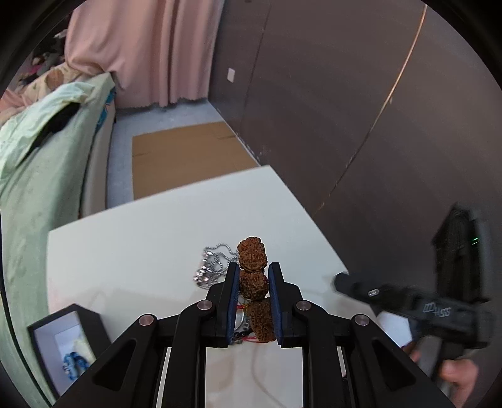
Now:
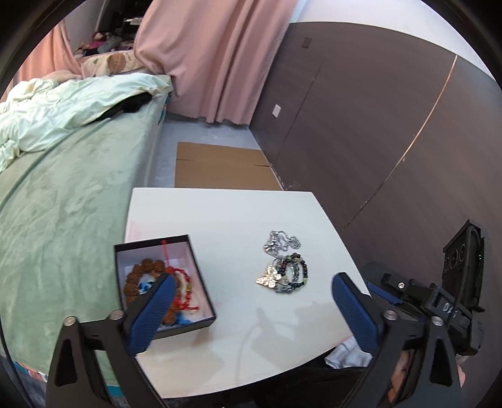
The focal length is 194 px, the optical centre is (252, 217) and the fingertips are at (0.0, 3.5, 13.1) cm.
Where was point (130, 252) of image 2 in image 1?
[45, 328]
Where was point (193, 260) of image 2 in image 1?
[83, 334]
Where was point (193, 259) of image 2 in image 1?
[84, 331]
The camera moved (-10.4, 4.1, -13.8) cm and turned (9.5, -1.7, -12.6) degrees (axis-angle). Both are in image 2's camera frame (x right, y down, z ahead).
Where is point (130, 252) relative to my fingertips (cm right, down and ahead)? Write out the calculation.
Match in image 1: (45, 328)
Lens distortion: too large to triangulate
Depth by eye ≈ 21.2 cm
Right of the camera ≈ -15.8 cm
Down from the camera ≈ 4.5 cm
Offset = (right, down, depth) - fingertips = (-15.8, 4.5, 21.2) - (0.0, 3.5, 13.1) = (-15.8, 1.0, 8.1) cm
If I closed now, would that point be between the fingertips? no
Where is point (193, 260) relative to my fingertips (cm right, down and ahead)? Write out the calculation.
Match in image 1: (83, 334)
Lens distortion: too large to triangulate
Depth by eye ≈ 23.1 cm
Right of the camera ≈ -7.4 cm
Down from the camera ≈ 5.4 cm
Offset = (right, down, depth) - fingertips = (-7.4, 5.4, 23.1) - (0.0, 3.5, 13.1) = (-7.4, 1.9, 10.0) cm
If I closed now, would that point be between the fingertips? no
